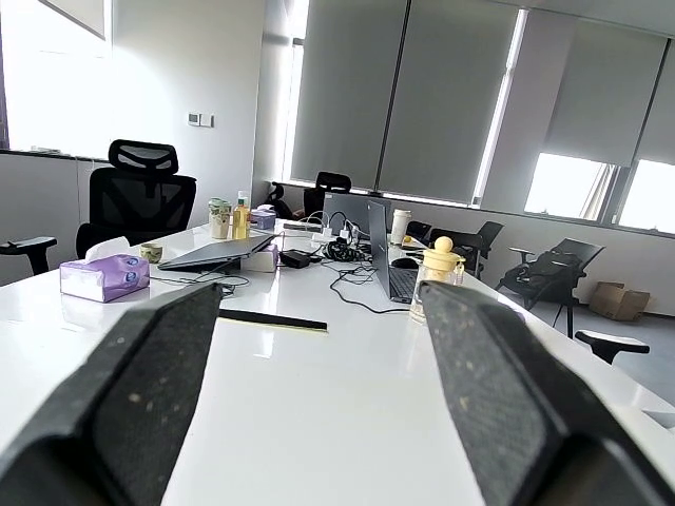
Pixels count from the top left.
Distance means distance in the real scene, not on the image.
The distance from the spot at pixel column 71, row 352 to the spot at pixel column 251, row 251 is 17 inches.
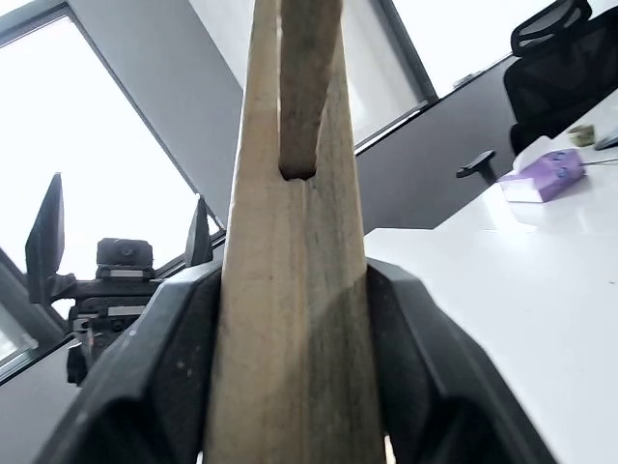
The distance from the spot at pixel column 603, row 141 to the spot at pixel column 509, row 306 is 21 inches.
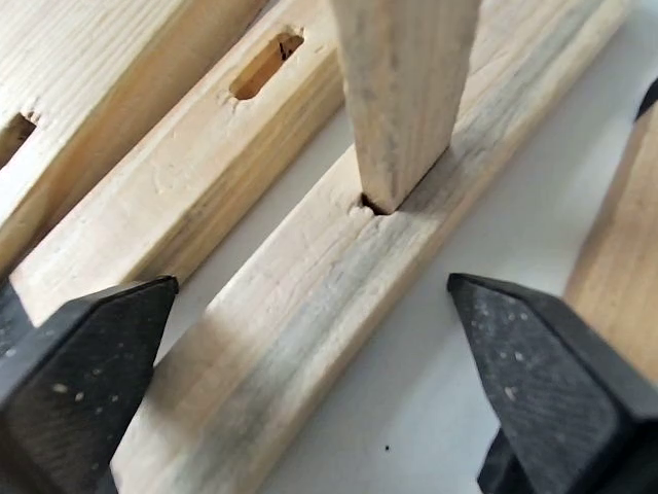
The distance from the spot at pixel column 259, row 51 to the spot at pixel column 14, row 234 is 4 inches.
